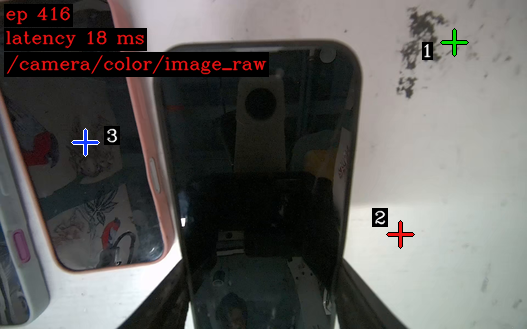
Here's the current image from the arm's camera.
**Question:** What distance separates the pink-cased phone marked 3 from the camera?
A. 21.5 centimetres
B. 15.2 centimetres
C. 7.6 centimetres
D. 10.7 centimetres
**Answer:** D.

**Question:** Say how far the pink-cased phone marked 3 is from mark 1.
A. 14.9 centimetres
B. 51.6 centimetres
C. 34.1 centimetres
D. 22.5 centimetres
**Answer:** D.

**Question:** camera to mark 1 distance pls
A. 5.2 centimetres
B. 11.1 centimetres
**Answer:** B.

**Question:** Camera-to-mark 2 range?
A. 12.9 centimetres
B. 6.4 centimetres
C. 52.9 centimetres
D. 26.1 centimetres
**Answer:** A.

